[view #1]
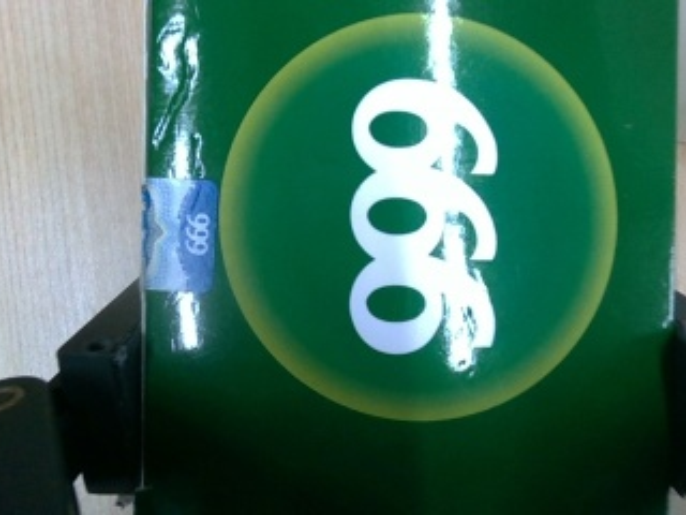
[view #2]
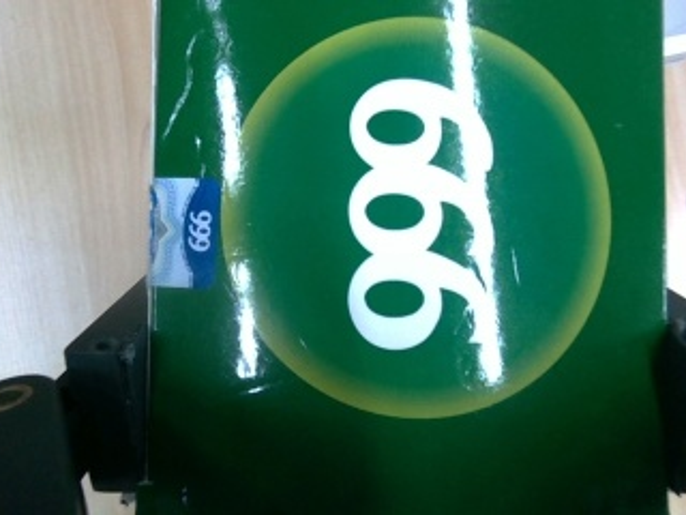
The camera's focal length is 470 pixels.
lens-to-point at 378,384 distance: 72 millimetres
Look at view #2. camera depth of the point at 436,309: 72 millimetres
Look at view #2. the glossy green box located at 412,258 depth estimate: 72 millimetres
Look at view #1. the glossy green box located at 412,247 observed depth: 56 millimetres
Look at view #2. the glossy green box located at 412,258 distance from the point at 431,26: 36 millimetres
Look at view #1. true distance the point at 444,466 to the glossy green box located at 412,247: 28 millimetres
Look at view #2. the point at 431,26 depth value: 72 millimetres
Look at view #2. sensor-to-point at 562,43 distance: 72 millimetres
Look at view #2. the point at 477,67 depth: 72 millimetres
